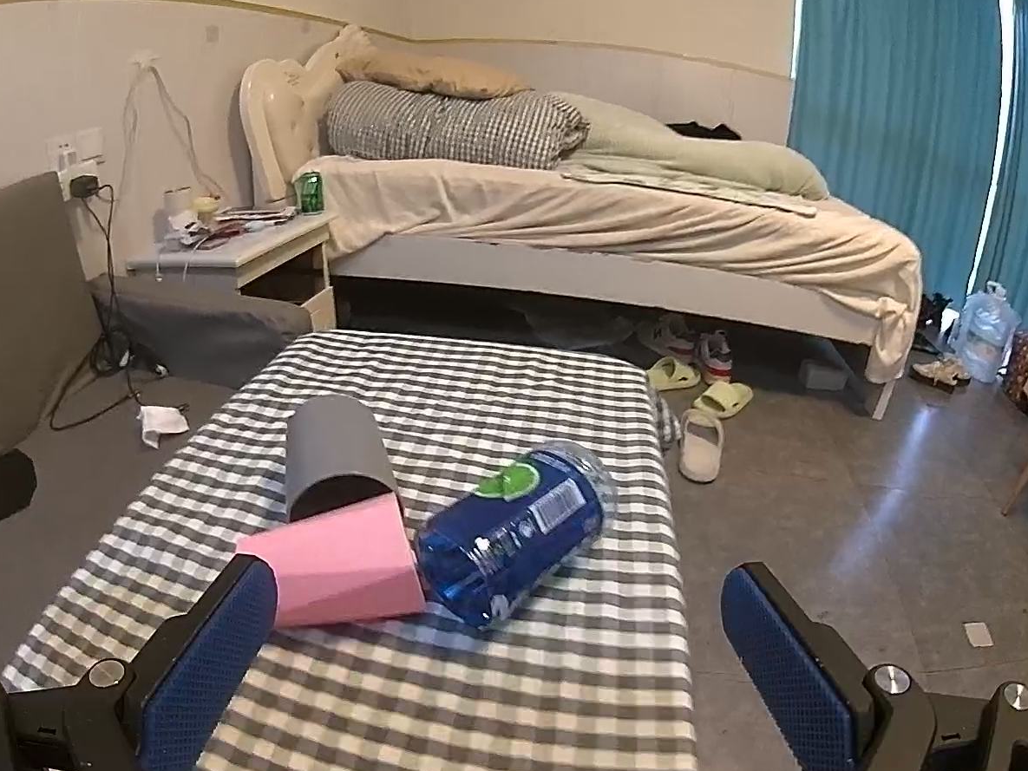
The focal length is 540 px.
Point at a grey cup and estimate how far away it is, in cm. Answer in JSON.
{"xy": [340, 460], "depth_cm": 30.5}
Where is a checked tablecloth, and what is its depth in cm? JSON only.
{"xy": [416, 735], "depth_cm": 22.2}
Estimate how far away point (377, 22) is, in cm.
208.7
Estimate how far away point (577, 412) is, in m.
0.485
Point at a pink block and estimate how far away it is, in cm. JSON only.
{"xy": [343, 572], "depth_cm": 25.0}
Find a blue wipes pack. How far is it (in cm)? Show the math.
Location: (516, 540)
Edge pixels: (474, 489), (552, 573)
Apparent span = sqrt((552 - 474)^2 + (573 - 489)^2) = 115 px
Physical span ≈ 6.2 cm
Distance = focal length * physical span / apparent span = 540 * 6.2 / 115 = 29.1 cm
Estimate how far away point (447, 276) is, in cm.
153.7
